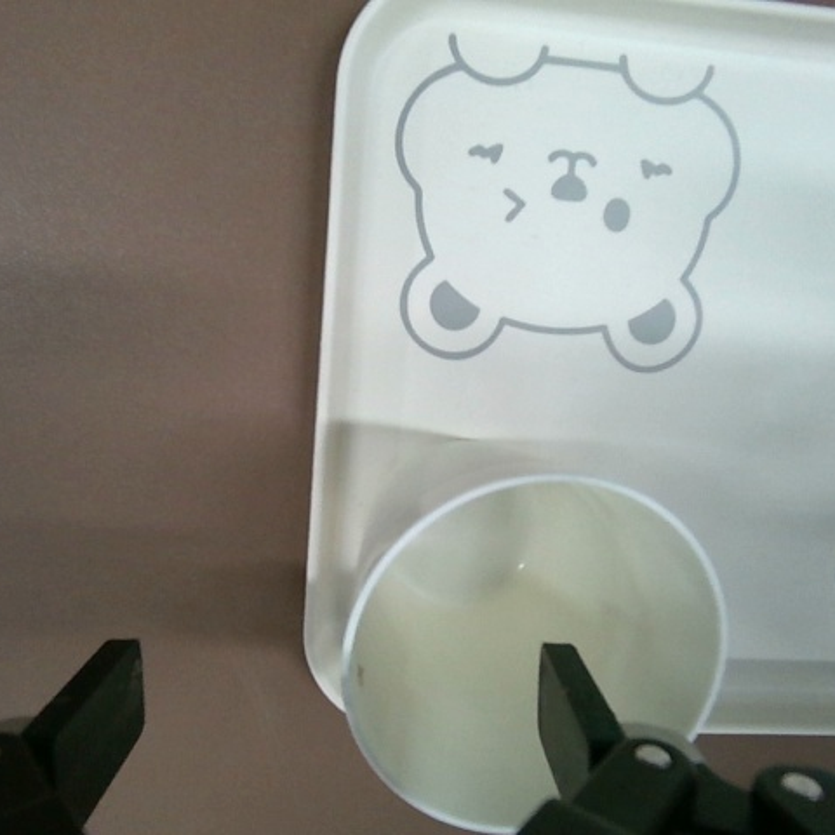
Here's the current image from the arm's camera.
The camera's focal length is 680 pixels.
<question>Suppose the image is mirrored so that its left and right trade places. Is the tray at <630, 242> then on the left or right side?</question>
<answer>left</answer>
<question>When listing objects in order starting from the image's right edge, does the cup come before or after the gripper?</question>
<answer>before</answer>
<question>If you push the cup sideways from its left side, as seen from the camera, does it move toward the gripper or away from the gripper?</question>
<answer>away from the gripper</answer>
